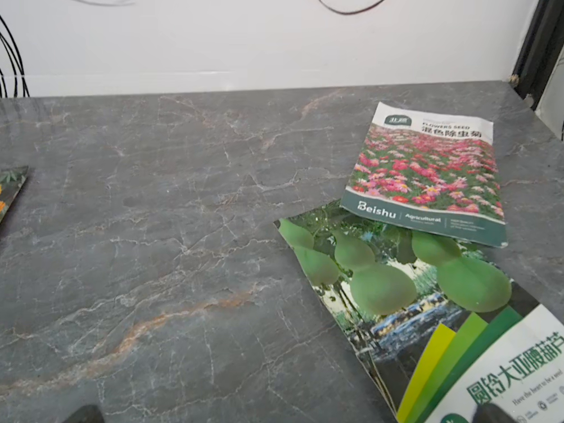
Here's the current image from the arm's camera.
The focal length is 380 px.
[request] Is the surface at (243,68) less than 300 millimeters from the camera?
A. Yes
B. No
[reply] B
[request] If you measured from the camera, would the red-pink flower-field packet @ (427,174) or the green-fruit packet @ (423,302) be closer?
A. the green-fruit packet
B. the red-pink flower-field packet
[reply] A
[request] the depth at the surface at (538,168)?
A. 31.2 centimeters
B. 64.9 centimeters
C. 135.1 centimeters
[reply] A
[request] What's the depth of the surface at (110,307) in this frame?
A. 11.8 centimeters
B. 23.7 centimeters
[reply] B
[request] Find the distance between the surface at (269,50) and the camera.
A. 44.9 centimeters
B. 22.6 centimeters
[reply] A
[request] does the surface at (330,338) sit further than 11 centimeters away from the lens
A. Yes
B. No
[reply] A
